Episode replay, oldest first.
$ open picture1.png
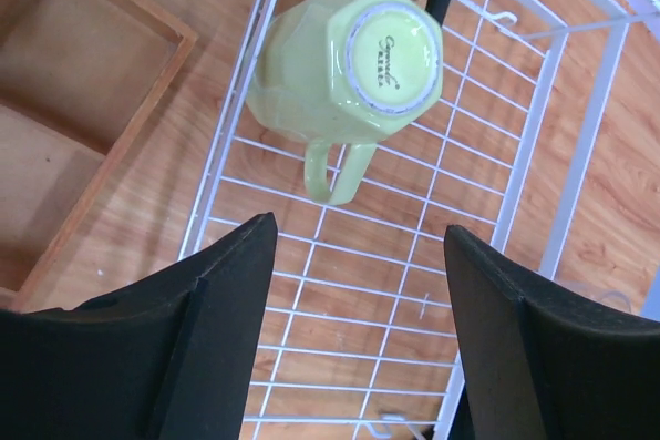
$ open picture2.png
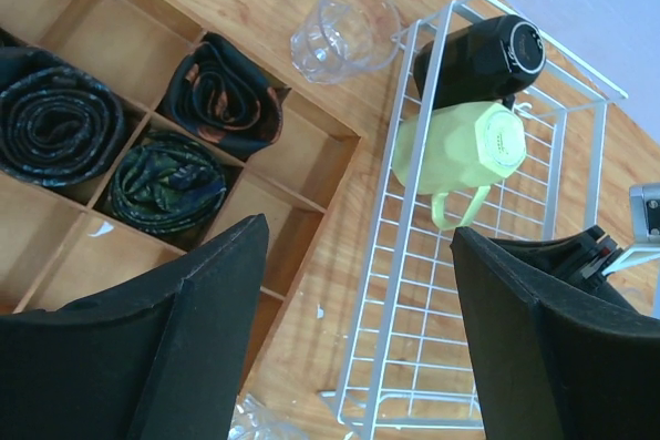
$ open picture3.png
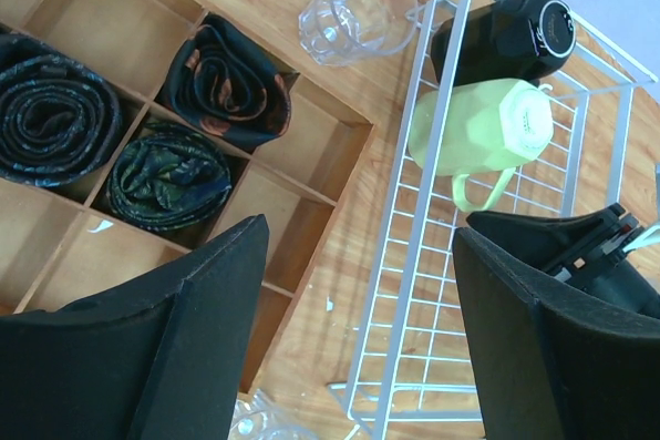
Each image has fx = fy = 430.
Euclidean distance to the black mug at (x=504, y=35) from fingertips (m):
0.275
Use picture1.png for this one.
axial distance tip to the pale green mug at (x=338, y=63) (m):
0.068
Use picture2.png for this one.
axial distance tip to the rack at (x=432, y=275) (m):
0.159
